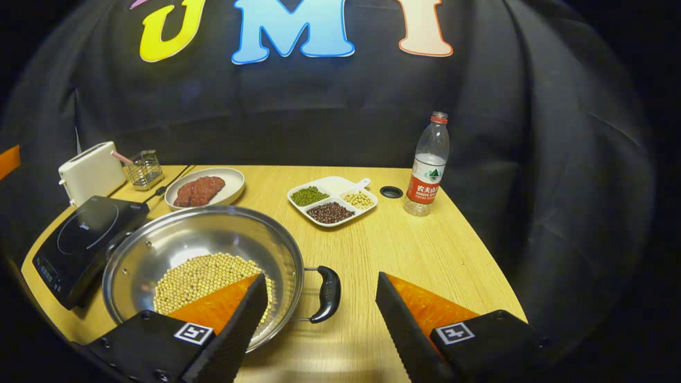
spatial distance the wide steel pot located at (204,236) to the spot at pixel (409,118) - 62 cm.
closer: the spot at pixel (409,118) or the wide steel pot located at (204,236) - The wide steel pot located at (204,236).
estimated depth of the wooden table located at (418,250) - 35 cm.
